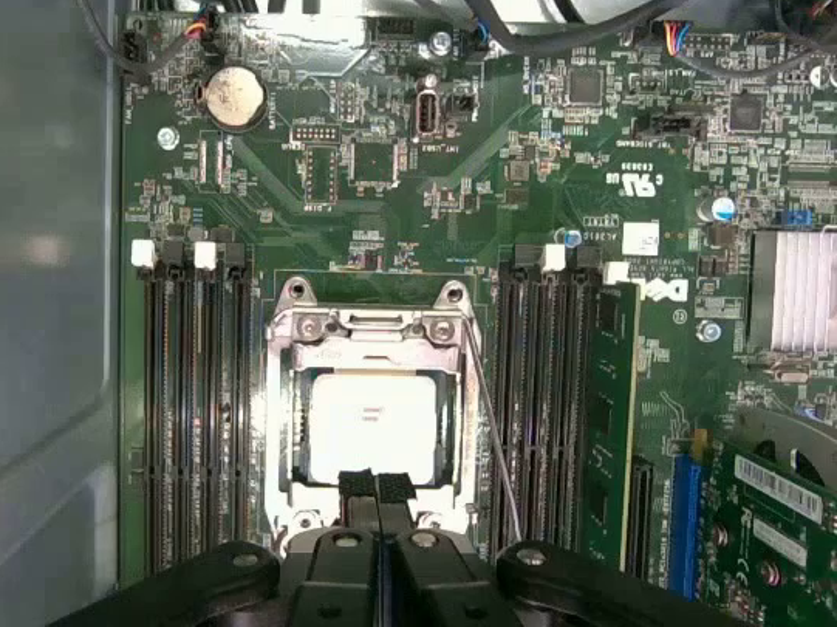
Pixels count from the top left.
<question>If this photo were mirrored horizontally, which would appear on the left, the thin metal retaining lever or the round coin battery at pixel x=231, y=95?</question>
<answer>The thin metal retaining lever</answer>
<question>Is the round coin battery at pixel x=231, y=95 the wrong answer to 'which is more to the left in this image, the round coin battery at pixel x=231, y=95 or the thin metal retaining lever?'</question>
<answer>No</answer>
